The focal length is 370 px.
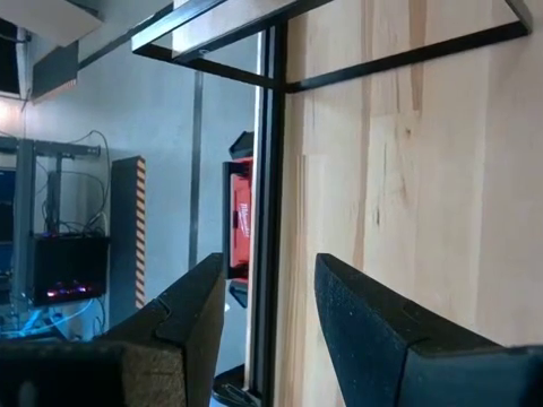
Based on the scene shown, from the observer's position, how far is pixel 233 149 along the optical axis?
110.2 cm

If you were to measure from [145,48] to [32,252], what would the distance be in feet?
8.334

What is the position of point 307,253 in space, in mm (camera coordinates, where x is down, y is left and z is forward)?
(50, -34, 368)

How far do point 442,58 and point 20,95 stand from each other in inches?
203.11

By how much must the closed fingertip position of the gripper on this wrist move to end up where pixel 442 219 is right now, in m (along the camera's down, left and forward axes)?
(-0.008, -0.127, 0.176)

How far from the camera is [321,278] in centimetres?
9.8

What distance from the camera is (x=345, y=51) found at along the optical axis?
34.4 centimetres

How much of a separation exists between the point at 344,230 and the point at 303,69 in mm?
167

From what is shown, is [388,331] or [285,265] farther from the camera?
[285,265]

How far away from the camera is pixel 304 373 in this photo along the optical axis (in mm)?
367

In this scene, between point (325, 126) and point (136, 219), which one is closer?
point (325, 126)

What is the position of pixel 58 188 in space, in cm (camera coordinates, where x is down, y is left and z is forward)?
(-12.0, 167.2, 273.2)

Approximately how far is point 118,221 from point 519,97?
2.578 meters

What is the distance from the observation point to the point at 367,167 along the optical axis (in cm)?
32.7

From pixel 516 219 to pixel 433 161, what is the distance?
68mm

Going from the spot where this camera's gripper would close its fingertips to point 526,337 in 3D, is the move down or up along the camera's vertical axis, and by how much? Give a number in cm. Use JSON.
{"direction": "down", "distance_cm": 6.7}

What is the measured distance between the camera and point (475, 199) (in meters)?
0.272

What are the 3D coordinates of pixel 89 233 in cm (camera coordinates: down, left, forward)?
(22.1, 134.1, 259.5)

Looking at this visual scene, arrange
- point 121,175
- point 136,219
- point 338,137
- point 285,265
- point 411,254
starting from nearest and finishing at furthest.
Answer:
point 411,254 < point 338,137 < point 285,265 < point 136,219 < point 121,175

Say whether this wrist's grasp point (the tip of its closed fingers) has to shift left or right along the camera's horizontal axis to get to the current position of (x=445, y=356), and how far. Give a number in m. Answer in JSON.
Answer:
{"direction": "right", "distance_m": 0.024}

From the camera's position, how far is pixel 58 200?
8.936ft

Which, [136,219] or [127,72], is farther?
[127,72]

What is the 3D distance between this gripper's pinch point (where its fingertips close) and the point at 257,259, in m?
0.287

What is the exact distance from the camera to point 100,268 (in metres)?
2.548

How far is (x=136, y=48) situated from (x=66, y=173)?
10.344ft

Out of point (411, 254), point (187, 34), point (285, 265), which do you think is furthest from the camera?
point (285, 265)

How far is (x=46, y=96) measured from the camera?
3668 mm
